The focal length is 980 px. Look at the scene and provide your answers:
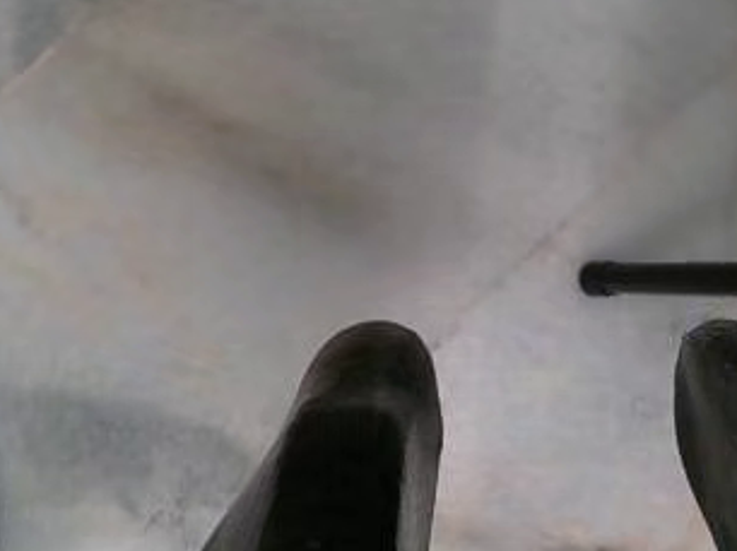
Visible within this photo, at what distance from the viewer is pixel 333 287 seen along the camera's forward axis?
2.175 ft

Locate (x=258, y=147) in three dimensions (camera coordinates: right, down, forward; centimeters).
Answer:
(-7.3, -8.5, 67.0)

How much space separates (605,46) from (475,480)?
31.2 cm

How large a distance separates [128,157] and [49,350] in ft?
0.452

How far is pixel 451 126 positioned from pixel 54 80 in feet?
0.881

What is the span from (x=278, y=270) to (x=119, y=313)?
0.108 meters

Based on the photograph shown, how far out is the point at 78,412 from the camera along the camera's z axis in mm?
660

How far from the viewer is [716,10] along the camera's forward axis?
673 millimetres

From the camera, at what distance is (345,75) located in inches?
26.47

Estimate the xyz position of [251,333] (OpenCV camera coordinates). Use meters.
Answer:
(-0.077, 0.039, 0.661)

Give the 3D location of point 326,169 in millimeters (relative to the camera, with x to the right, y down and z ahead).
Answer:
(-28, -71, 668)

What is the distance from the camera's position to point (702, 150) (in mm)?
666

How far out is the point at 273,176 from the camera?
26.31 inches

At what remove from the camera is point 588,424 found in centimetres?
65.6

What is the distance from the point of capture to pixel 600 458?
65.4 centimetres

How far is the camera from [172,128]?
2.205 ft

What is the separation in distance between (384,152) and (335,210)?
51 millimetres

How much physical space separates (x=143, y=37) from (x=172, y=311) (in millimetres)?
187
